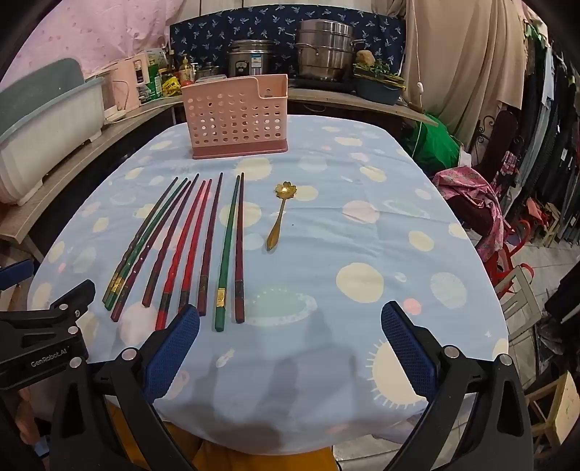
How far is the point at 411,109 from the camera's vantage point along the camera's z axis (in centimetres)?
81.4

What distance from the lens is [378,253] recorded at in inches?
9.10

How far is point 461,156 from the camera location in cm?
87.5

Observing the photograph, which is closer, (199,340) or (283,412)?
(283,412)

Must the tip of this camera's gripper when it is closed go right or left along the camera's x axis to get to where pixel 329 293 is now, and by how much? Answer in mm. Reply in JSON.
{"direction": "right", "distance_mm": 33}

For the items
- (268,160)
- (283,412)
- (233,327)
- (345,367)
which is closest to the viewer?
(283,412)

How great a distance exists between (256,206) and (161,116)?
74.4cm

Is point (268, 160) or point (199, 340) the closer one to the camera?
point (199, 340)

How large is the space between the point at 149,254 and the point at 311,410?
23.0cm

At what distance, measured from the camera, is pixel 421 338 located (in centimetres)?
7.5

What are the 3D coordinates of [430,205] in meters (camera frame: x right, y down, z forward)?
(0.218, -0.059, 0.300)

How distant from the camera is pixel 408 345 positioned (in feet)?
0.264

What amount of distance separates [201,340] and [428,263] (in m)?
0.244

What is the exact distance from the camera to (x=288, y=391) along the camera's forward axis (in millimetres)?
140

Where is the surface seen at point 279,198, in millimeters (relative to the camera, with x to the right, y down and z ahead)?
(-16, -60, 294)

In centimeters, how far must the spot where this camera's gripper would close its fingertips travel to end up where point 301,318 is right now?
6.0

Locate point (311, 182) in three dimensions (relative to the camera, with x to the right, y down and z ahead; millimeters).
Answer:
(29, -89, 320)

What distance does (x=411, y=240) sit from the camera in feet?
0.810

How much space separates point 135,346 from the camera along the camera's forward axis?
150 mm

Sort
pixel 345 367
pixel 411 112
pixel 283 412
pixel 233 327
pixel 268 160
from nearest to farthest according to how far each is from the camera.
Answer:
pixel 283 412 < pixel 345 367 < pixel 233 327 < pixel 268 160 < pixel 411 112

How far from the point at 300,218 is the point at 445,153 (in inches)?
40.91

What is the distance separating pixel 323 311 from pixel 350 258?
0.068 metres

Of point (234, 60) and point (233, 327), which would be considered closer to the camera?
point (233, 327)

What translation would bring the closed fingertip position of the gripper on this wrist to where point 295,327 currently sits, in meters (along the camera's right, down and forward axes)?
(0.003, 0.033, 0.048)

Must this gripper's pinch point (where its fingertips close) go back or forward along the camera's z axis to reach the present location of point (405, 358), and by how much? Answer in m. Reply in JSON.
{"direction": "back", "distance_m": 0.048}

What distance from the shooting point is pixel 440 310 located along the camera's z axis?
182 mm

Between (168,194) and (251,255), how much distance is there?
18.9cm
